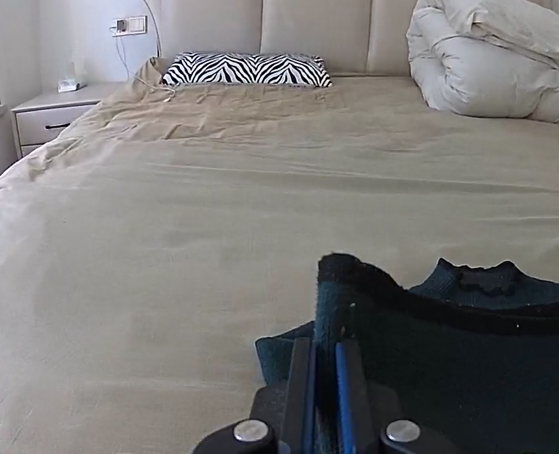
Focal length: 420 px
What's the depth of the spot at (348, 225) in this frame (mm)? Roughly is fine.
542 millimeters

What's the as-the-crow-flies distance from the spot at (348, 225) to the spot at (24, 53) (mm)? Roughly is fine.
1940 millimeters

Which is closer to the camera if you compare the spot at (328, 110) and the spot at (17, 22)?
The spot at (328, 110)

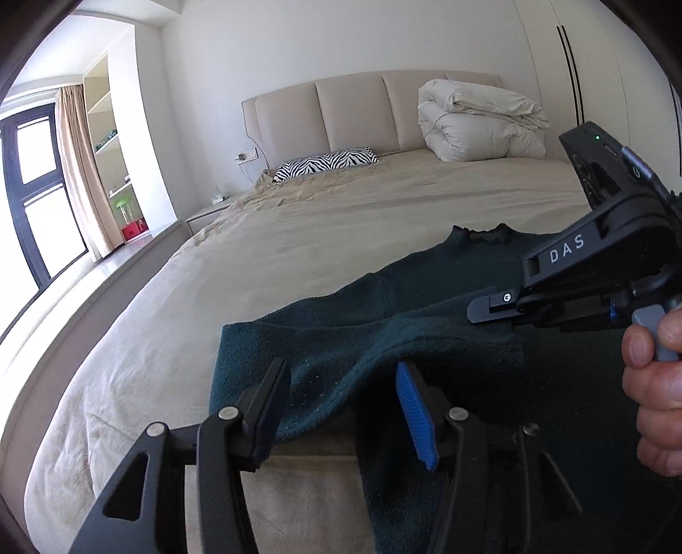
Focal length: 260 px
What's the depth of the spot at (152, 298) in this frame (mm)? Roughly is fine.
443 millimeters

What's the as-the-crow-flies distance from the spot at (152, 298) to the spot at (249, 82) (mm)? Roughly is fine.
1860 millimeters

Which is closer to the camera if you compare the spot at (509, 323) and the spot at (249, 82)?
The spot at (509, 323)

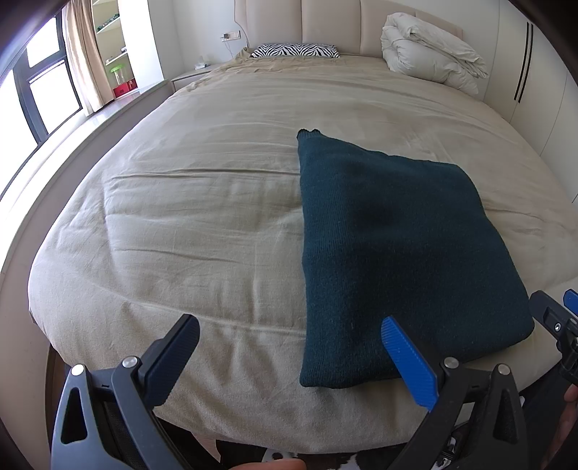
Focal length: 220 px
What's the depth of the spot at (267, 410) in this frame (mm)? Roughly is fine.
138 millimeters

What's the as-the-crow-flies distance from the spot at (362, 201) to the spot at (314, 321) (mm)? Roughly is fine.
111 millimeters

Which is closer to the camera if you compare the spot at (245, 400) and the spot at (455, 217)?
The spot at (245, 400)

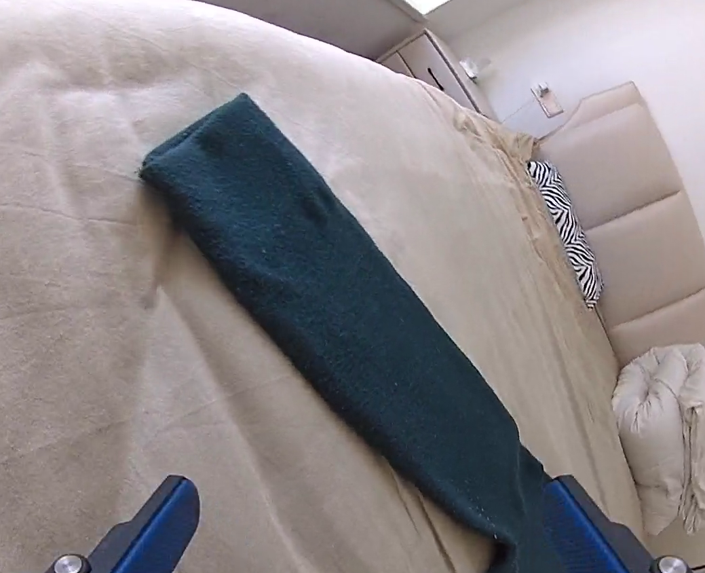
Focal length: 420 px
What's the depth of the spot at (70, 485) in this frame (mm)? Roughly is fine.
100 millimeters

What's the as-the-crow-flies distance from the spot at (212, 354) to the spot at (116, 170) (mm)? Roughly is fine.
96 millimeters

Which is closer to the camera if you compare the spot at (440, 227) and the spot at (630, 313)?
The spot at (440, 227)

